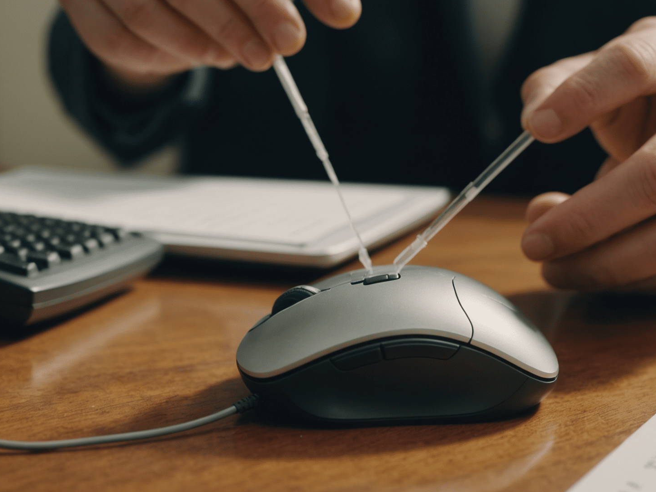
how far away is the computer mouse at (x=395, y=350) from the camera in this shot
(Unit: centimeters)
about 25.2 cm
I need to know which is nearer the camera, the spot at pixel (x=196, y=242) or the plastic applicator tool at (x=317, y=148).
the plastic applicator tool at (x=317, y=148)
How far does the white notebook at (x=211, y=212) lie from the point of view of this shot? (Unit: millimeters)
about 462 mm
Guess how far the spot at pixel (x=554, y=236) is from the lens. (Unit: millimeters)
about 339 mm
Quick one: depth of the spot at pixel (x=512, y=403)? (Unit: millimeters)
about 258 mm
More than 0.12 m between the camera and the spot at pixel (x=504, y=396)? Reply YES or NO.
YES
